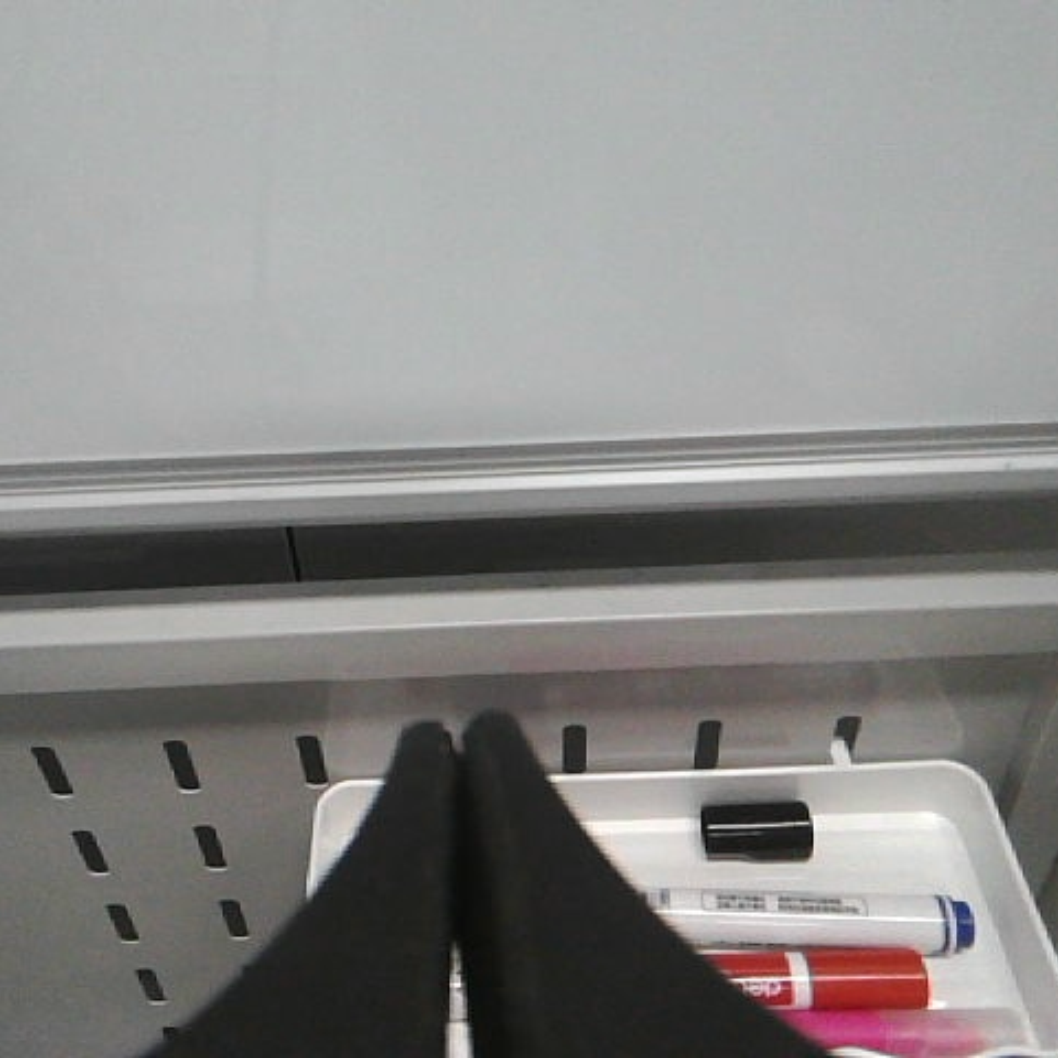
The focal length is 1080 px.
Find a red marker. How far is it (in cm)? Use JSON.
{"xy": [832, 970], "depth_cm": 28.5}
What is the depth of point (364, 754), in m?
0.328
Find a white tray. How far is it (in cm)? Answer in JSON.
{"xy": [1017, 882], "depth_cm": 29.1}
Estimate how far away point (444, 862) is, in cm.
8.4
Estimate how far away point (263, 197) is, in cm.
21.6
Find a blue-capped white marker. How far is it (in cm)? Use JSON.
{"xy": [810, 909], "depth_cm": 29.8}
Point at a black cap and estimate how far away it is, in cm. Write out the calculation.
Pixel: (761, 829)
Edge pixels: (702, 832), (812, 832)
Span in pixels = 812 - 702 = 110 px
True span ≈ 3.1 cm
Depth = focal length × true span / span in pixels = 1080 × 3.1 / 110 = 30.4 cm
